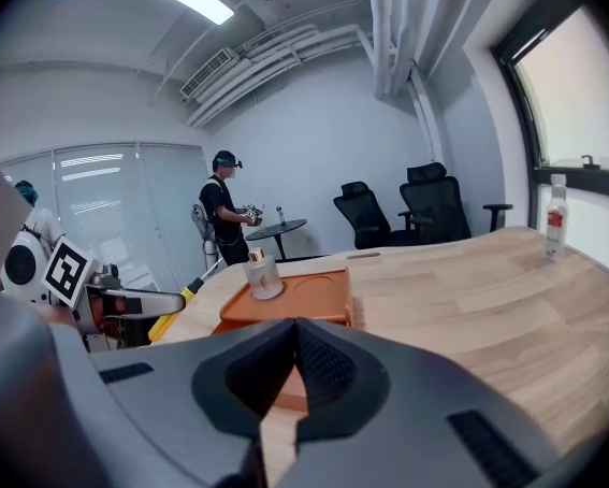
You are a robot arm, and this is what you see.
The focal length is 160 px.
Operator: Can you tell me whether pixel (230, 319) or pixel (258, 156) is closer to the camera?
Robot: pixel (230, 319)
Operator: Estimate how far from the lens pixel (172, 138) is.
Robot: about 164 cm
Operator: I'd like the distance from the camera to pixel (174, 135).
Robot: about 166 cm
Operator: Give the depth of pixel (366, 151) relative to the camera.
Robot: about 170 cm
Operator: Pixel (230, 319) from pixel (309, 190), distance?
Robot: about 201 cm
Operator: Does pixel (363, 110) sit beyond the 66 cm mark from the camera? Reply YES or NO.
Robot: YES
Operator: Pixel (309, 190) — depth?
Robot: about 209 cm
